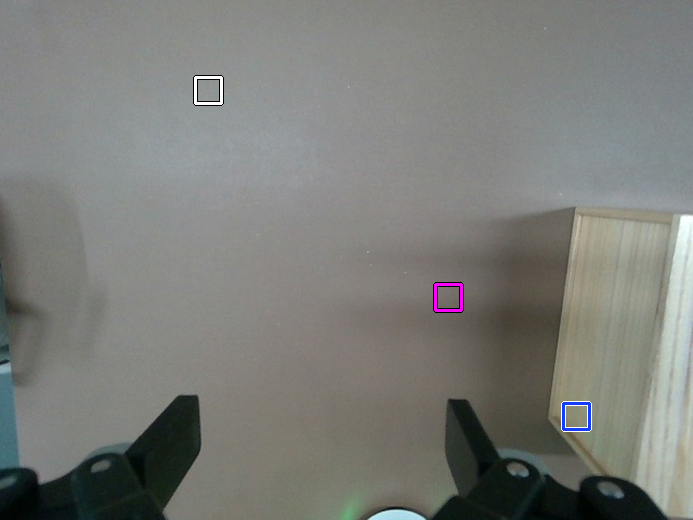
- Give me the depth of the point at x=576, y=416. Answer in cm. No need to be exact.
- Around 61 cm
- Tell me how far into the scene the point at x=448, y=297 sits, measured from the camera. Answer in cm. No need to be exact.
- Around 66 cm
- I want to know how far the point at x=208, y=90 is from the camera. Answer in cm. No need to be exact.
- Around 61 cm
